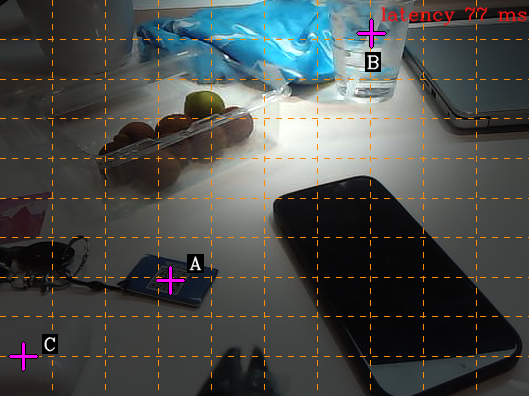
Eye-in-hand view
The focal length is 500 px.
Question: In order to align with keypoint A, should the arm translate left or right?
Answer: Left.

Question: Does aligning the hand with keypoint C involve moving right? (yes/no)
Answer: No.

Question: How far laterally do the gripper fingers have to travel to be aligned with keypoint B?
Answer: 7.4 centimeters right.

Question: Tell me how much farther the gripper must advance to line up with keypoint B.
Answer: ~38.4 centimeters.

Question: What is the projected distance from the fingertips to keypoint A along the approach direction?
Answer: ~16.1 centimeters.

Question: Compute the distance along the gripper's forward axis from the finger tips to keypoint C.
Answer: ~9.8 centimeters.

